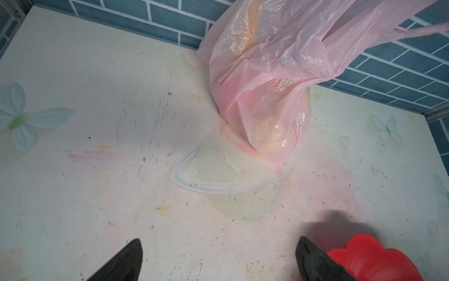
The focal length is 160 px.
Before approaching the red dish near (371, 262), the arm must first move 26 centimetres to the right and 18 centimetres down.
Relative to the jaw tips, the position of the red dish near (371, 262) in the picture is lower.
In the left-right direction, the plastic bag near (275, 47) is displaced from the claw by 9 centimetres to the right.
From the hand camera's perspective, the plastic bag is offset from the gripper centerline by 11 centimetres up.
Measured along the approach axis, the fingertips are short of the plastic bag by 21 centimetres.
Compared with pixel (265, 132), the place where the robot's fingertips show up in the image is lower.
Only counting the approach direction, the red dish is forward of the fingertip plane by 9 centimetres.
